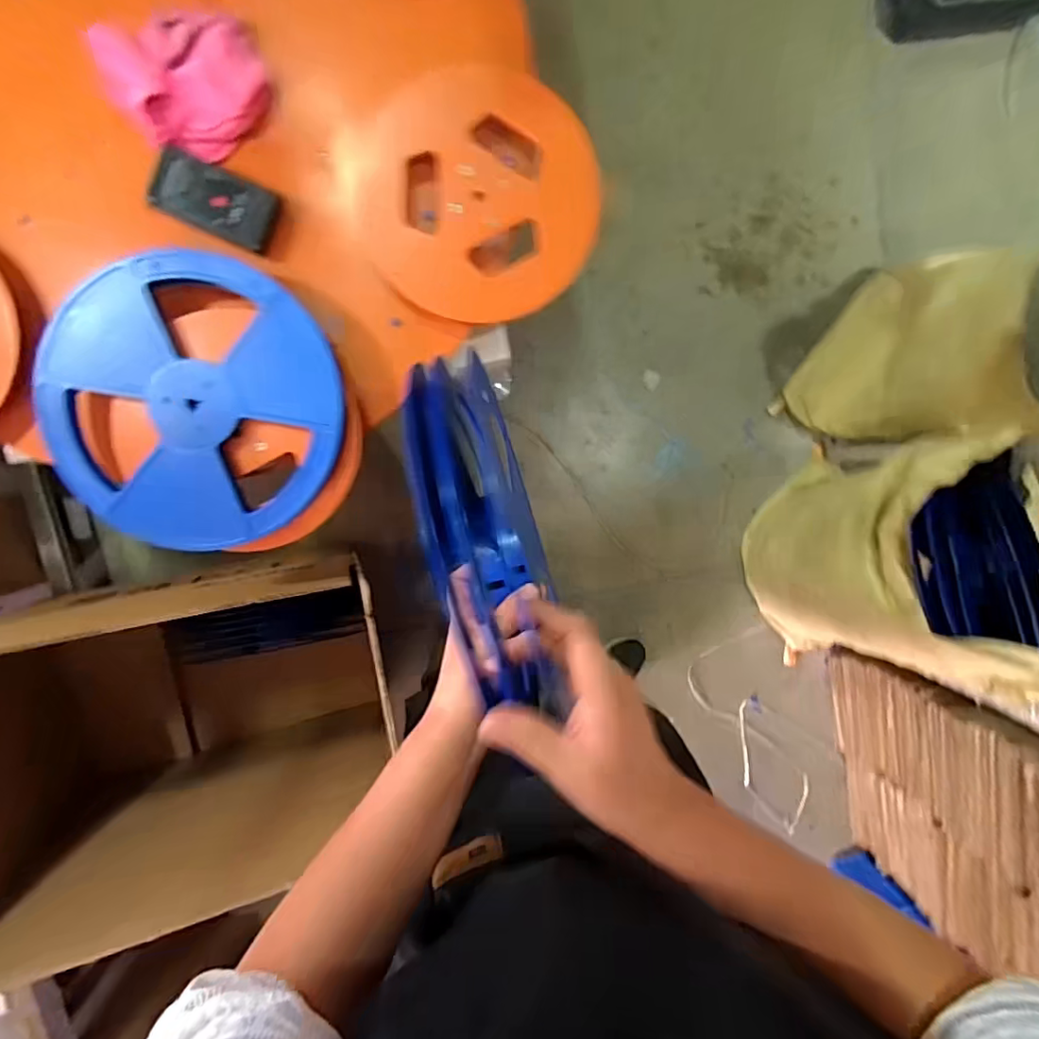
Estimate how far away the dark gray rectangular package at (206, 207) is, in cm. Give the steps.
Edge pixels: (153, 172), (277, 227)
Physical size ≈ 15.4 cm
Size in pixels = √((277 − 153)² + (227 − 172)²) = 136 px
Focal length ≈ 550 px
Distance = focal length × physical size ÷ size in pixels = 550 × 15.4 ÷ 136 = 62.3 cm
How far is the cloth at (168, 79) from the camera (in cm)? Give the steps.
Edge pixels: (101, 80), (272, 81)
Physical size ≈ 18.9 cm
Size in pixels = √((272 − 101)² + (81 − 80)²) = 171 px
Distance = focal length × physical size ÷ size in pixels = 550 × 18.9 ÷ 171 = 60.8 cm
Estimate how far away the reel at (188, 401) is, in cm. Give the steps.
Edge pixels: (32, 399), (344, 399)
Physical size ≈ 36.0 cm
Size in pixels = 344 − 32 = 312 px
Distance = focal length × physical size ÷ size in pixels = 550 × 36.0 ÷ 312 = 63.5 cm
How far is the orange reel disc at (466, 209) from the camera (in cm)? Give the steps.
Edge pixels: (477, 65), (477, 326)
Physical size ≈ 30.0 cm
Size in pixels = 326 − 65 = 261 px
Distance = focal length × physical size ÷ size in pixels = 550 × 30.0 ÷ 261 = 63.2 cm
